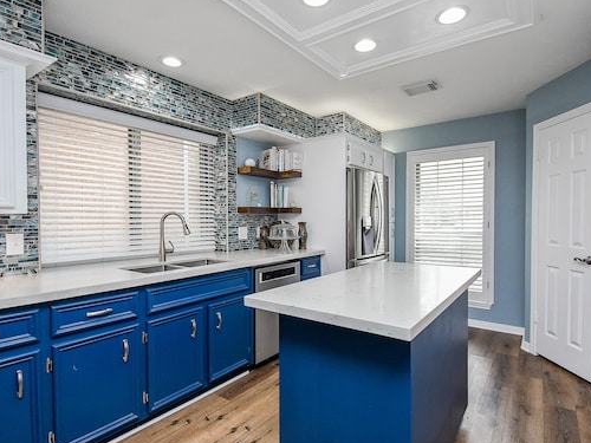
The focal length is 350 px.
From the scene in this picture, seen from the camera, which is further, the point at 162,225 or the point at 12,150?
the point at 162,225

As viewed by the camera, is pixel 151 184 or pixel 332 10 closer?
pixel 332 10

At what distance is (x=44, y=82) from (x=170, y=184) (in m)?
1.16

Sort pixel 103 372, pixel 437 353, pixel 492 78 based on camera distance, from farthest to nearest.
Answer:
pixel 492 78
pixel 103 372
pixel 437 353

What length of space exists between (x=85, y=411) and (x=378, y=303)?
5.41 ft

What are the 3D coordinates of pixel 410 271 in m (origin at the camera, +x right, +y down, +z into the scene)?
(0.74, 0.32, 2.21)

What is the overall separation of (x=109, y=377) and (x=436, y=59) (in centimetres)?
305

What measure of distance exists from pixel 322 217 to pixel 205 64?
1775 millimetres

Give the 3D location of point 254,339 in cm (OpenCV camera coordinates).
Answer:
(-33, 98, 287)

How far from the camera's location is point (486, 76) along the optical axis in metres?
2.93

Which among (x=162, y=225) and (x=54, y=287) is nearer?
(x=54, y=287)

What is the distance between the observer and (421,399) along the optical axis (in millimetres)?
1351

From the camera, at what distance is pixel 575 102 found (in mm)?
2760

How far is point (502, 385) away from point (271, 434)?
1.80 metres

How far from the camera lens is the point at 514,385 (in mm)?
2574

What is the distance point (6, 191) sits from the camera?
5.98 feet

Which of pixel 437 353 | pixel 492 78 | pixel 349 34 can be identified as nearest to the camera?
pixel 437 353

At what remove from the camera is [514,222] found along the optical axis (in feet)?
12.4

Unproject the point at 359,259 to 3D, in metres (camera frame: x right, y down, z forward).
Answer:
(0.68, 0.40, 3.62)

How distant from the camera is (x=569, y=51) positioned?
2.52 metres

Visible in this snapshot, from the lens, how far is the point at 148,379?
2110 mm

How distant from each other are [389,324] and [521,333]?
3.54m

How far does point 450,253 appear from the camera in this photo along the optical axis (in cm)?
421
